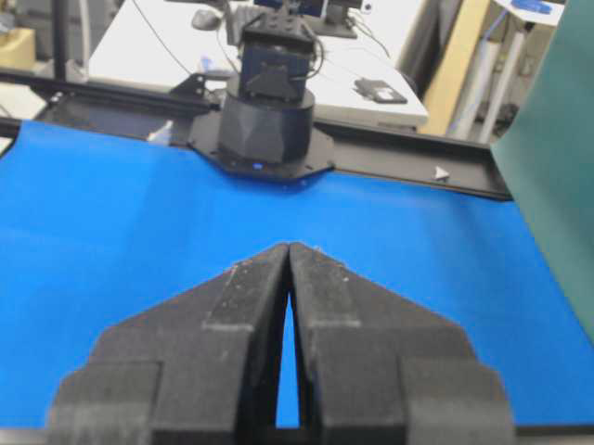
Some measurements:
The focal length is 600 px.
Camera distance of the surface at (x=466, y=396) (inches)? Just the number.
3.0

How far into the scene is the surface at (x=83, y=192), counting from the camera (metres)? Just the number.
0.684

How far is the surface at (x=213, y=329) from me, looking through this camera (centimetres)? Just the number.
9.1

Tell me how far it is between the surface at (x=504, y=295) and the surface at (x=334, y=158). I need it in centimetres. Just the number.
33.8

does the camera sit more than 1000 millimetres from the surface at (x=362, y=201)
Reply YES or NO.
NO.

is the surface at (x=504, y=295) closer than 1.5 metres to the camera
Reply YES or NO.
YES.

